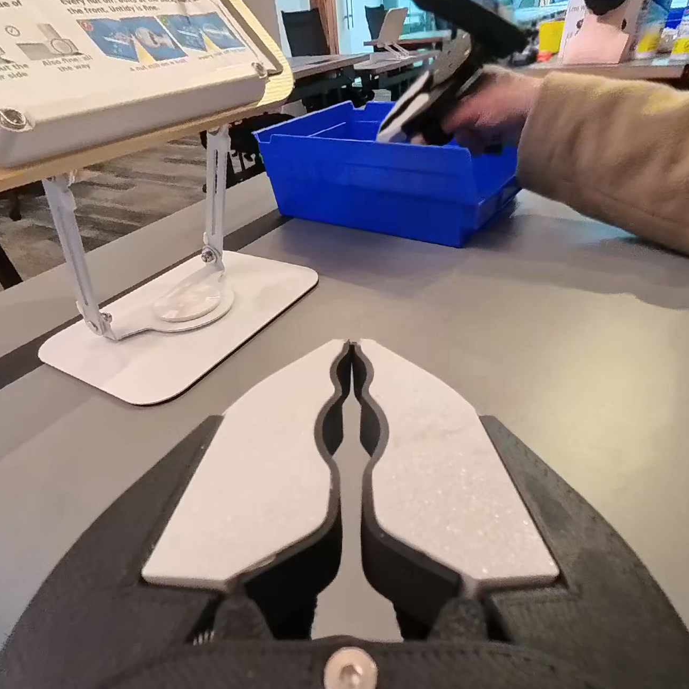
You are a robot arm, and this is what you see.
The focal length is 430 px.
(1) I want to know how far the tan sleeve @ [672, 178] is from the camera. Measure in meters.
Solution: 0.387 meters
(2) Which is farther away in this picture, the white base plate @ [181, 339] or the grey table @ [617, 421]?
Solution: the white base plate
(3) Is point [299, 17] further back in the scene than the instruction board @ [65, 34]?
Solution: yep
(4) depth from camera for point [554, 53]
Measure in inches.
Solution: 72.4 inches
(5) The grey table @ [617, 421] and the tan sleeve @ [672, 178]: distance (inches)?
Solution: 10.3 inches
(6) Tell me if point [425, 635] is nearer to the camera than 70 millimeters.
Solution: nope
